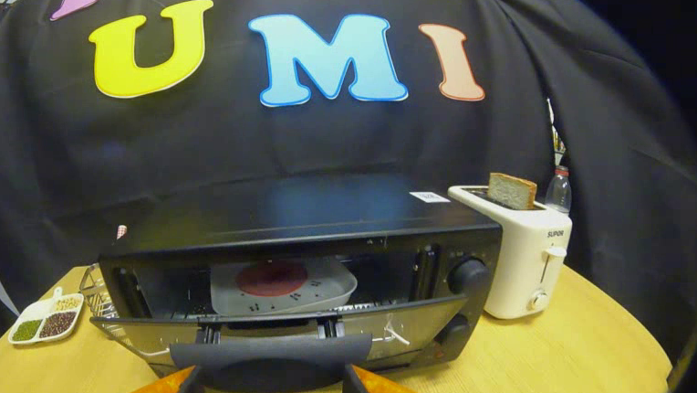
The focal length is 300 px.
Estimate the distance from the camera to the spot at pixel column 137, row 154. 0.579 meters.
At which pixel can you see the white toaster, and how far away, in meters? column 523, row 269, 0.309 meters
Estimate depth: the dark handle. 0.122 meters.
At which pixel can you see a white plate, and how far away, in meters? column 327, row 292, 0.276 meters
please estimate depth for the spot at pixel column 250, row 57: 0.637 meters.
